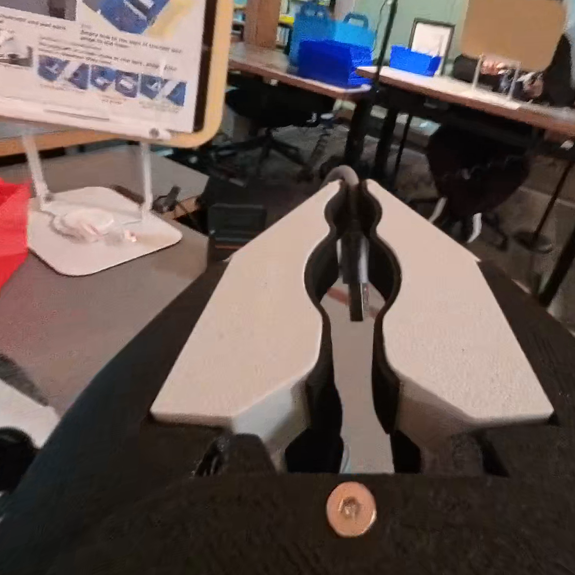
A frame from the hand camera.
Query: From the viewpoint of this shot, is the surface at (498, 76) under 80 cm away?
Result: No
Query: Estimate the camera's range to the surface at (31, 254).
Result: Approx. 59.1 cm
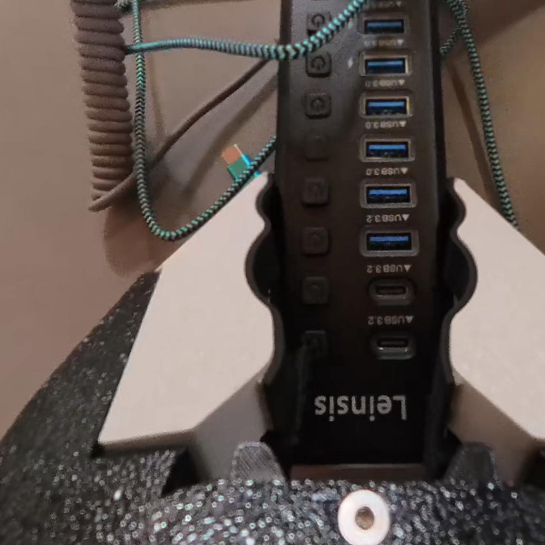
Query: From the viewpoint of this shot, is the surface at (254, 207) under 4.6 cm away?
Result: No
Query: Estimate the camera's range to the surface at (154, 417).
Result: Approx. 7.2 cm
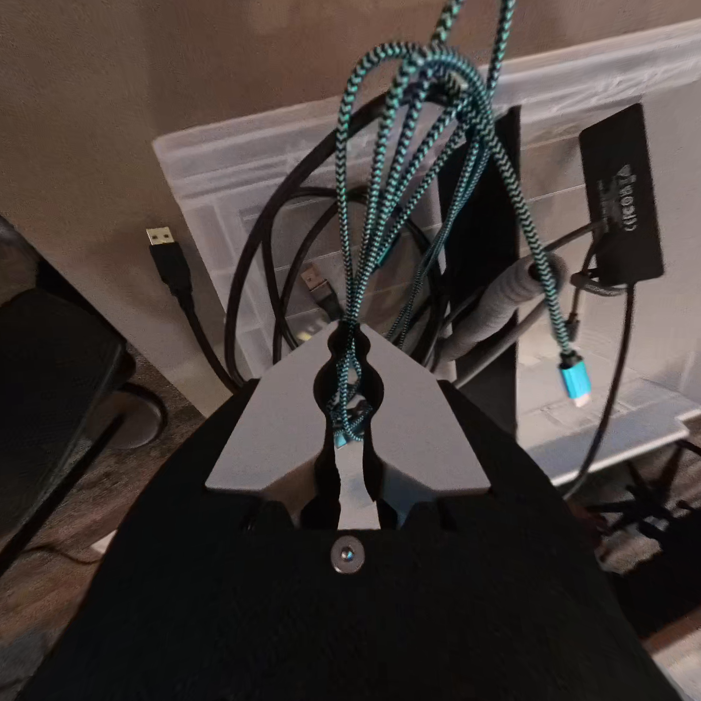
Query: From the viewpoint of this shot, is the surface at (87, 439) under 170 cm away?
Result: Yes
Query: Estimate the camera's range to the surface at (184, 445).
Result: Approx. 7.5 cm
